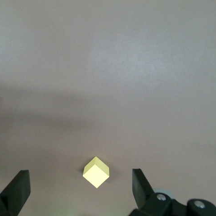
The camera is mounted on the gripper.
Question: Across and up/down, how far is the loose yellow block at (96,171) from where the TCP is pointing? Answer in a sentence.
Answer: The gripper is lined up with the loose yellow block at (96,171) once it moves 2.6 centimeters to the right and 18.8 centimeters down.

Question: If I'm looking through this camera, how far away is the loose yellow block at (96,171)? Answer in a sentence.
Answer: The camera sees the loose yellow block at (96,171) at a depth of 55.7 centimeters.

